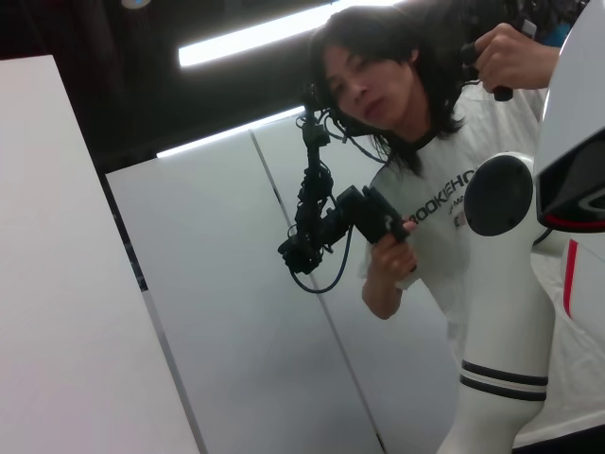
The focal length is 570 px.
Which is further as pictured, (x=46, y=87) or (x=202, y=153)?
(x=202, y=153)

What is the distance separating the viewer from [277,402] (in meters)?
1.41

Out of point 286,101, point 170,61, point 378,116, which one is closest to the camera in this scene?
point 378,116

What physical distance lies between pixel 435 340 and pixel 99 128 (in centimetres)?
397.5

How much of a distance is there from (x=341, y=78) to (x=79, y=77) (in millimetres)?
3667

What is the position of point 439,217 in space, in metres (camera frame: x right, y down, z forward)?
(0.264, -0.024, 1.065)

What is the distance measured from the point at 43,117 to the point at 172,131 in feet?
14.36

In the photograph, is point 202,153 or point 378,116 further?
point 202,153

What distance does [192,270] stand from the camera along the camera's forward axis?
1455 millimetres

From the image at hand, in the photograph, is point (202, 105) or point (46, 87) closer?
point (46, 87)

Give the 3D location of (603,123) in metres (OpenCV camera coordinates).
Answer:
(0.137, -0.048, 0.260)

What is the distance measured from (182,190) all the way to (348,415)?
2.337 feet

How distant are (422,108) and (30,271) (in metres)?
0.68

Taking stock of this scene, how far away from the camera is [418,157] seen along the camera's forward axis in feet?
3.52

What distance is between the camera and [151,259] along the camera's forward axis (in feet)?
4.74

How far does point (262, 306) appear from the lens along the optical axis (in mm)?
1467

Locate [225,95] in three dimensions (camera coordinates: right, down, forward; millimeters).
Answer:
(-592, -1131, 4827)

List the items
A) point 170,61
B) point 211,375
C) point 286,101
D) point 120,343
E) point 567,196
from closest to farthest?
point 567,196
point 120,343
point 211,375
point 170,61
point 286,101

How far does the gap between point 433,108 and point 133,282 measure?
0.58 m

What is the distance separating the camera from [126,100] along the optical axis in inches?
179.71

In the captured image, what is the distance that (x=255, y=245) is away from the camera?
1506 millimetres

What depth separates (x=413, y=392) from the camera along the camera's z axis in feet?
4.90

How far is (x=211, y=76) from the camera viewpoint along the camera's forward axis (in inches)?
179.85
